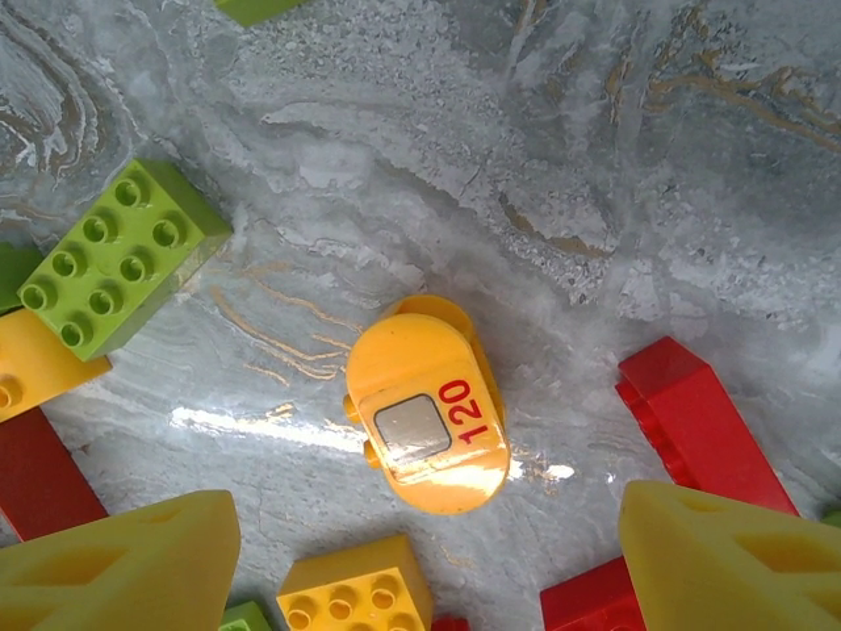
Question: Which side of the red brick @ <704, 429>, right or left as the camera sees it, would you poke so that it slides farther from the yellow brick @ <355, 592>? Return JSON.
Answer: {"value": "left"}

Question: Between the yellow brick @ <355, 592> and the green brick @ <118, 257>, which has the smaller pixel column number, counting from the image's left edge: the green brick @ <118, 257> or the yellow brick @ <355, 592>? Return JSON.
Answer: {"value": "the green brick"}

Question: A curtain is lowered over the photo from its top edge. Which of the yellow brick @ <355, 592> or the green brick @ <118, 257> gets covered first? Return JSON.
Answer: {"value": "the green brick"}

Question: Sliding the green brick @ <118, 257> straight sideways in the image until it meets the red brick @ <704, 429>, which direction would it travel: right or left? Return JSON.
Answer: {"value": "right"}

